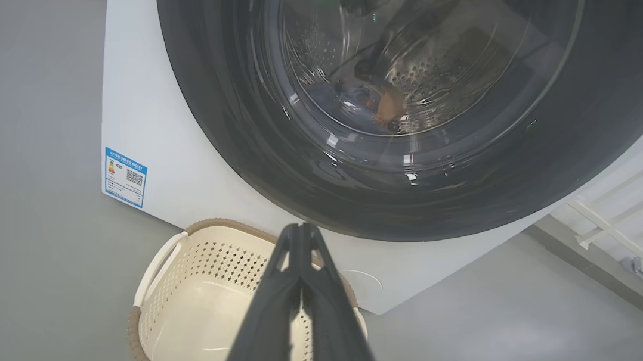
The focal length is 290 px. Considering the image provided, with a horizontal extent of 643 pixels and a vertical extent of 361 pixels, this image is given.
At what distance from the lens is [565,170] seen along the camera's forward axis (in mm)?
309

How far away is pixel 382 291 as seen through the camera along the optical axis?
0.541 metres

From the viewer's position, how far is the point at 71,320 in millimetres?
362

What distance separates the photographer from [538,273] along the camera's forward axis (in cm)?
111.1

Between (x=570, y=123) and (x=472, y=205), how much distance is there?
0.125m

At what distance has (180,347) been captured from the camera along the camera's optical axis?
1.354ft

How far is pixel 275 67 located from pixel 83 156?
0.444 meters

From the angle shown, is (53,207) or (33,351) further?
(53,207)

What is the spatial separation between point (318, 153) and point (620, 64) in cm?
29.4

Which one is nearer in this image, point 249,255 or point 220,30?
point 220,30

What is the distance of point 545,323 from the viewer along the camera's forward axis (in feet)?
2.955

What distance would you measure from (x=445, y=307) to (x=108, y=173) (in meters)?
0.781

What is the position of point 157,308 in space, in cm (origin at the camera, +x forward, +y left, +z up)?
(39.8, 23.1, -18.2)

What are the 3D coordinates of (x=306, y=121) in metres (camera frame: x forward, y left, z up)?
(0.356, 0.017, 0.072)

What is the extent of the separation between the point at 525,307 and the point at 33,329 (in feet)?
3.825

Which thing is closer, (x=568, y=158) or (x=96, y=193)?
(x=568, y=158)

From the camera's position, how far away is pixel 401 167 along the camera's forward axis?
0.367 m

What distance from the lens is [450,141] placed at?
1.163ft

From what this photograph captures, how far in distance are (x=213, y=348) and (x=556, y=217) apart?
1683mm

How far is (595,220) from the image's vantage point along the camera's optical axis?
55.38 inches

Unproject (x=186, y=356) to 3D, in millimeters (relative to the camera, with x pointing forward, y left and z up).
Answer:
(410, 195, -257)
